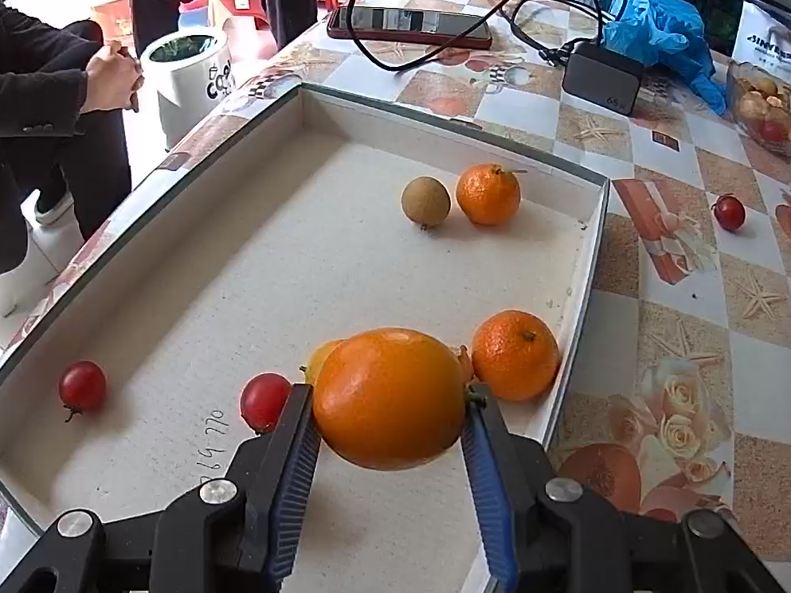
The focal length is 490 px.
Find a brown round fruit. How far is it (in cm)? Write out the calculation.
Pixel: (425, 200)
Opposite edges: (414, 178), (437, 225)
Size in the image = √((437 - 414)² + (225 - 178)²) = 52 px
Actual size ≈ 2.8 cm
Distance = focal length × actual size / size in the image = 490 × 2.8 / 52 = 26.4 cm
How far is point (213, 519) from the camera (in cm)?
6.9
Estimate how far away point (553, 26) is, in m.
0.49
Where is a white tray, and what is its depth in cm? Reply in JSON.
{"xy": [210, 290], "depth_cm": 23.3}
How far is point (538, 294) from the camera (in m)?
0.24
